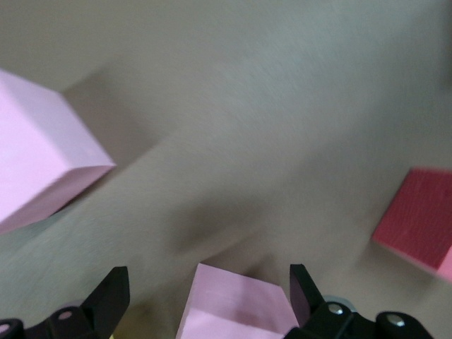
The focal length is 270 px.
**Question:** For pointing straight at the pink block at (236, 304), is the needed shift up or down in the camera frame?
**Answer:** down

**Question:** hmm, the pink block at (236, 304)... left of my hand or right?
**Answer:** right

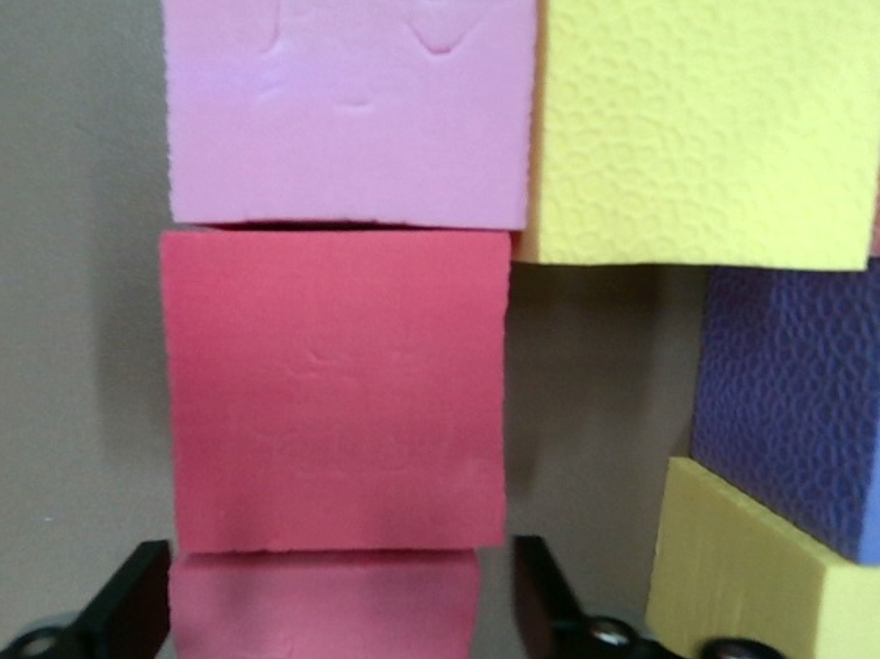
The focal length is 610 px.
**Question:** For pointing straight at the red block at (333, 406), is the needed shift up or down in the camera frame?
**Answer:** up

